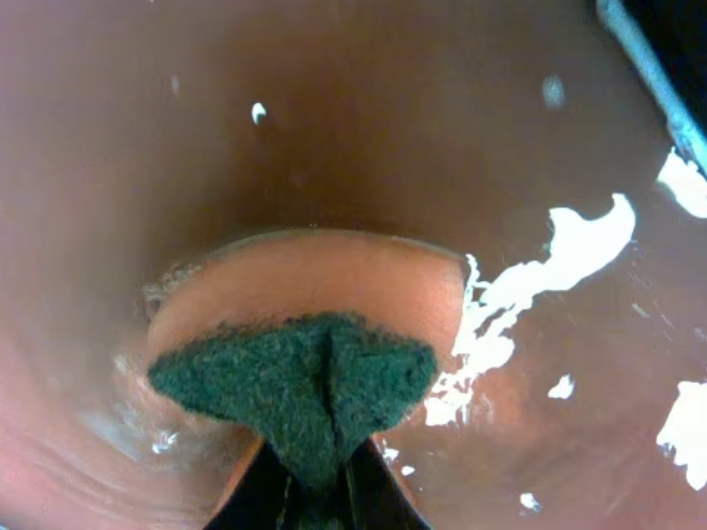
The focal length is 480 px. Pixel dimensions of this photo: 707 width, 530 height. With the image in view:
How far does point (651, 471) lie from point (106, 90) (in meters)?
0.13

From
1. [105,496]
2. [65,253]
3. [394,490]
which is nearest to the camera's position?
[394,490]

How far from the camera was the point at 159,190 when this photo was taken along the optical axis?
79mm

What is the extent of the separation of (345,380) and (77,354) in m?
0.06

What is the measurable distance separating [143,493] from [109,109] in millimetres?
87

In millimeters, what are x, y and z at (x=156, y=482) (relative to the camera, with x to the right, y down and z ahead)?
(-46, 50, 107)

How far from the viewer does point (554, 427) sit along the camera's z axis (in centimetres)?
10.2

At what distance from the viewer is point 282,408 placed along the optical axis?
0.229 ft

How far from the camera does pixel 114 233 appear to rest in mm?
82

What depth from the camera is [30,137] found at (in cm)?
7.6

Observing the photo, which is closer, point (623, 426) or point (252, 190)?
point (252, 190)

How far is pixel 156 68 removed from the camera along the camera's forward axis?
0.07 m

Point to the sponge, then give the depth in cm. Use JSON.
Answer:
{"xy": [310, 346], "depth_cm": 6.9}

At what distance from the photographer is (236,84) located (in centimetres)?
7.2

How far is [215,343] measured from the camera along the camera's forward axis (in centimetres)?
7.1

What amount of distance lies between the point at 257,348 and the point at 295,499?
0.03 meters

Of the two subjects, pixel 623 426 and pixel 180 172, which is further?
pixel 623 426

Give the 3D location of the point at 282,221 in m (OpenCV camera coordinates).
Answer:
(-0.012, -0.008, 0.082)
